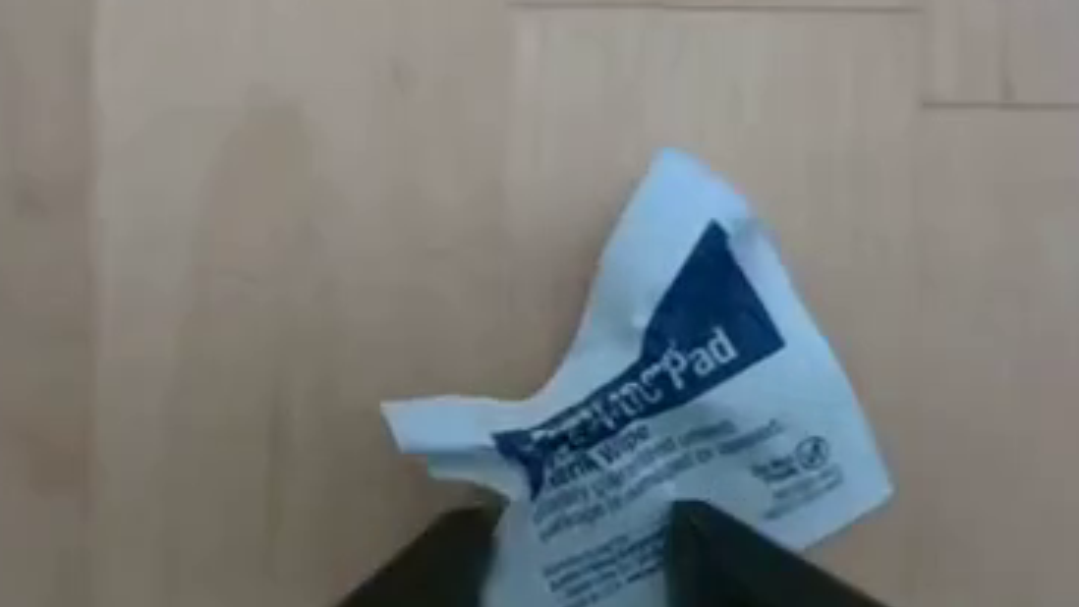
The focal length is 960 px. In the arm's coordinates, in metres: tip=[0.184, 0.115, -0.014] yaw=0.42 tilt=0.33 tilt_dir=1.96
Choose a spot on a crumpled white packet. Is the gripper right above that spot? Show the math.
Crumpled white packet: at (667, 431)
Spot straight below the gripper: (569, 537)
Error right in the picture ≈ 0.008 m
Error up in the picture ≈ 0.014 m
Picture right, in the arm's axes = (cos(yaw), sin(yaw)) = (cos(0.42), sin(0.42)) = (0.913, 0.408)
Picture up, in the arm's axes = (-sin(yaw), cos(yaw)) = (-0.408, 0.913)
Move = error right × picture right + error up × picture up = 0.008 × (0.913, 0.408) + 0.014 × (-0.408, 0.913) = (0.002, 0.016) m
New position = tip + move = (0.184, 0.115) + (0.002, 0.016) = (0.186, 0.131) m
Length of the move = √(0.002² + 0.016²) = 0.016 m
Lined up (within 0.02 m)? 0.016 < 0.02, so yes
